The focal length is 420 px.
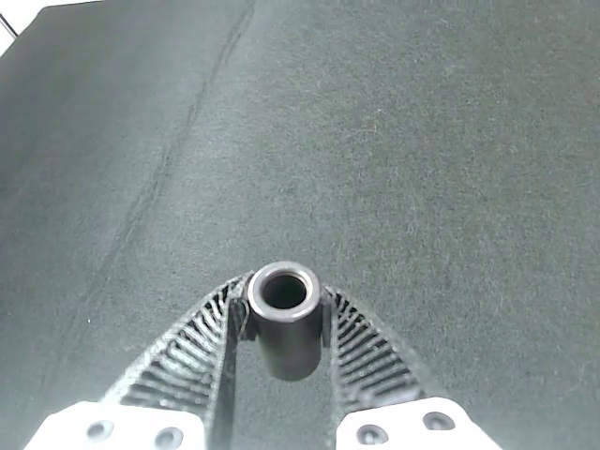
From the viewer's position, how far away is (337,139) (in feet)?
0.894

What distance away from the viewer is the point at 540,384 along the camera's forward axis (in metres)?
0.177

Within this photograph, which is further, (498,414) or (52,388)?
(52,388)

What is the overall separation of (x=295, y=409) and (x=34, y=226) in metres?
0.247

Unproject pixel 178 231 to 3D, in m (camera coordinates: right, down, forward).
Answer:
(-0.076, 0.008, 0.278)

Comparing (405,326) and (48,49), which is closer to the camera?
(405,326)

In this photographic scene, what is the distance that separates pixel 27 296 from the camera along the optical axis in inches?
11.52

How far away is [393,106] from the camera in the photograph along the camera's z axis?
0.270 meters

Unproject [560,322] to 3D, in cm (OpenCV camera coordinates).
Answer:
(11.5, 4.5, 18.5)

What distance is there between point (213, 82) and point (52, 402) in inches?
9.63

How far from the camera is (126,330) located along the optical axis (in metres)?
0.255

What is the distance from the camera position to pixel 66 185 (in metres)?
0.335

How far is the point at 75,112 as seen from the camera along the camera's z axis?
0.378 metres

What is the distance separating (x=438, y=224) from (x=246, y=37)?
229 millimetres

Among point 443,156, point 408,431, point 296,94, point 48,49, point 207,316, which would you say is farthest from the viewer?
point 48,49

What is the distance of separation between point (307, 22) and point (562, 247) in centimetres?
24.4

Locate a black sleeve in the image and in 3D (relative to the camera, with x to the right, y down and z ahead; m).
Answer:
(283, 323), at (-0.003, 0.028, 0.112)

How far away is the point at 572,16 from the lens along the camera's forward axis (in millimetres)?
257
